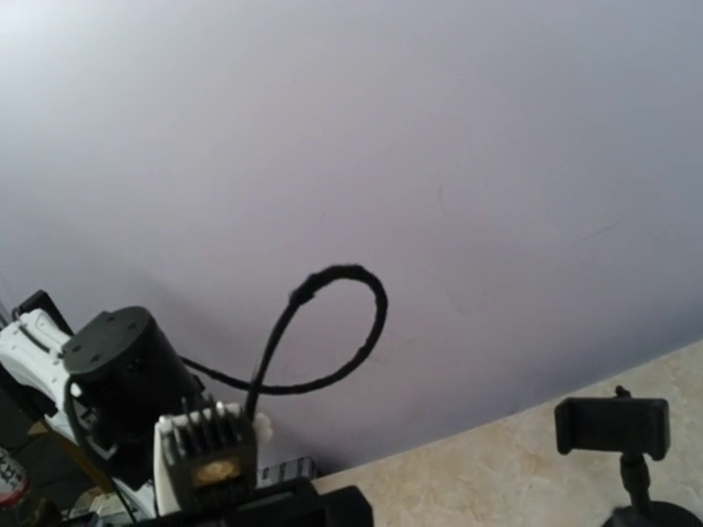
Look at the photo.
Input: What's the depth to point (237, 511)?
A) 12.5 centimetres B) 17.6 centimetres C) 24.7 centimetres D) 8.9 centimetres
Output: C
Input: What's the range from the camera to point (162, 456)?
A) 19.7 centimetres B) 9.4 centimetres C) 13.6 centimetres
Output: A
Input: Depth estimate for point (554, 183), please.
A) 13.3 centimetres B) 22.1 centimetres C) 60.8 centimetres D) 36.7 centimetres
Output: C
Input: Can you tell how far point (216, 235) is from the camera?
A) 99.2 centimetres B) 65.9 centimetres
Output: B
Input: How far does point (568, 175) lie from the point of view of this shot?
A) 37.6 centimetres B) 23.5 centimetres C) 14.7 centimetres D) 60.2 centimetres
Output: D
